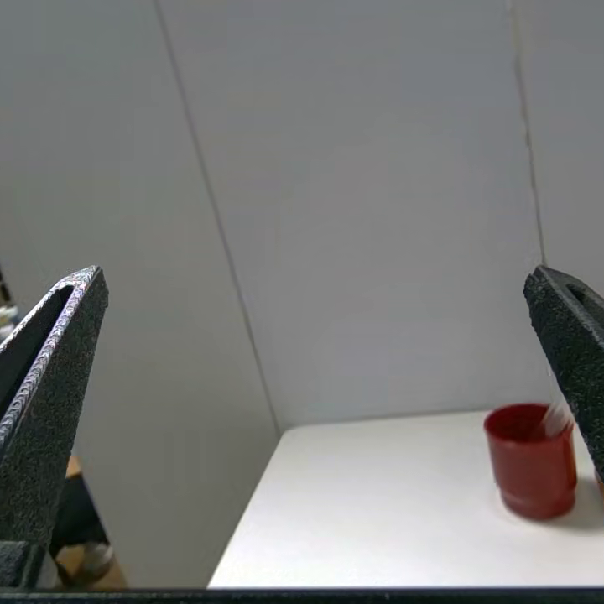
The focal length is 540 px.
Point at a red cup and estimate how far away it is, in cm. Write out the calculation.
Pixel: (533, 458)
Edges: (526, 403), (535, 519)
Apparent size = sqrt((535 - 526)**2 + (519 - 403)**2) = 116 px
Physical size ~ 11.2 cm
Depth = focal length * physical size / apparent size = 540 * 11.2 / 116 = 52.1 cm
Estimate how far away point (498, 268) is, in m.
0.673
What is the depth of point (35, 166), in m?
0.810
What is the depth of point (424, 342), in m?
0.736
